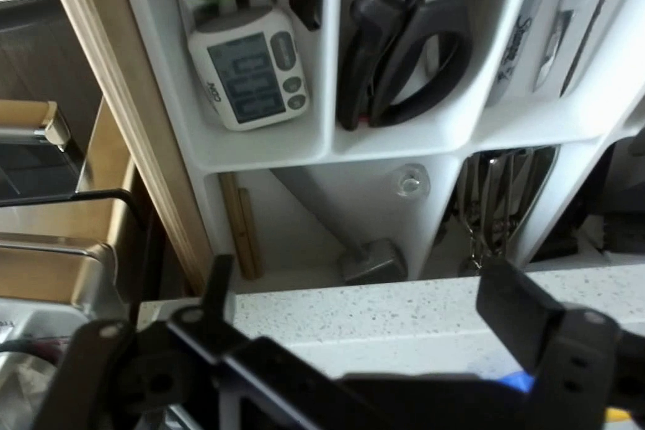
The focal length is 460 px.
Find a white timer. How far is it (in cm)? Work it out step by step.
Location: (249, 68)
Edges: (200, 81), (298, 55)
Apparent size = √((298 − 200)² + (81 − 55)²) = 101 px
Real size ≈ 6.4 cm
Distance from the camera = focal length × real size / apparent size = 460 × 6.4 / 101 = 29.1 cm
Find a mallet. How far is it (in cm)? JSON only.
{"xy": [374, 264], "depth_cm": 45.6}
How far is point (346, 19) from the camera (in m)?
0.248
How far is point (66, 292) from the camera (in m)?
0.244
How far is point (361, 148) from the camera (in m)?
0.317
